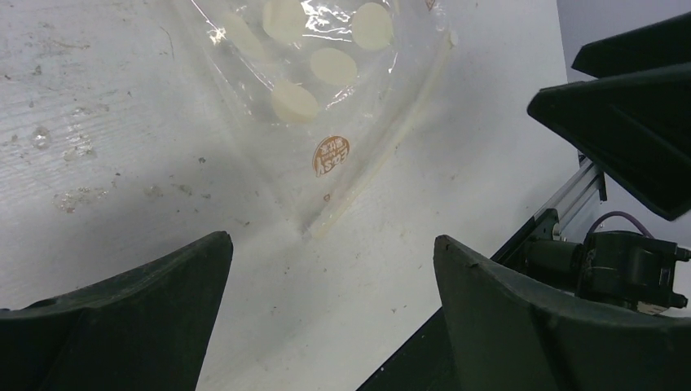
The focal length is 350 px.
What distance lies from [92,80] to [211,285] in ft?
0.45

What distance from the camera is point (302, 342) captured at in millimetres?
266

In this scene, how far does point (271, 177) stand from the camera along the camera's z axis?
246 mm

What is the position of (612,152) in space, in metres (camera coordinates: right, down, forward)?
(0.126, -0.022, 0.163)

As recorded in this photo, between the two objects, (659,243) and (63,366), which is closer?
(63,366)

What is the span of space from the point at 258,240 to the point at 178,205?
0.06 meters

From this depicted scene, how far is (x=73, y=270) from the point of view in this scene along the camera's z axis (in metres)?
0.18

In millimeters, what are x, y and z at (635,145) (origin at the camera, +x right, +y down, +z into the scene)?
(130, -24, 155)

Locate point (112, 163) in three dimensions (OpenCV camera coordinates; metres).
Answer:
(-0.124, -0.020, 0.188)

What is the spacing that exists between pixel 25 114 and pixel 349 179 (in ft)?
0.66

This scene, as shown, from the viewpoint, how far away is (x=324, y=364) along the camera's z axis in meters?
0.28

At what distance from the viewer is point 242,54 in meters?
0.23

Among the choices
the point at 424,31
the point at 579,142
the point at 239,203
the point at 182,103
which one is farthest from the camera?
the point at 424,31

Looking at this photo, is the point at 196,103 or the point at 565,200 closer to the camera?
the point at 196,103

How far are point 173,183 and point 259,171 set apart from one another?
5.5 centimetres

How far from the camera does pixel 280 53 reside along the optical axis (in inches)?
9.73

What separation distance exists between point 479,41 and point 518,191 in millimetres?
195

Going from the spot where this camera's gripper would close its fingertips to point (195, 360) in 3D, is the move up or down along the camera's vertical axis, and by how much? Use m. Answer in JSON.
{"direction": "down", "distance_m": 0.035}

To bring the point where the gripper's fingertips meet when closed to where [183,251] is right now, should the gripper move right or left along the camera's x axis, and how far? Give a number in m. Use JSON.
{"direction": "left", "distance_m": 0.048}

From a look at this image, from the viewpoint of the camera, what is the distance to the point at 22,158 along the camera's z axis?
166 mm

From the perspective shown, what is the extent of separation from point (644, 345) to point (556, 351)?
0.062ft

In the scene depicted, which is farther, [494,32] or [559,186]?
[559,186]

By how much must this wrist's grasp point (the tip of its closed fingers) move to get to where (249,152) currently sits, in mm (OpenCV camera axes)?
(-58, -48, 86)

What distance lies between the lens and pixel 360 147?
0.967 feet

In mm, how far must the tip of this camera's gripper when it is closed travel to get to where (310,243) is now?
121

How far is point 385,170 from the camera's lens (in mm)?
313

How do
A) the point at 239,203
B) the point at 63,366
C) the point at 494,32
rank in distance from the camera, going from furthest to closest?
the point at 494,32 → the point at 239,203 → the point at 63,366
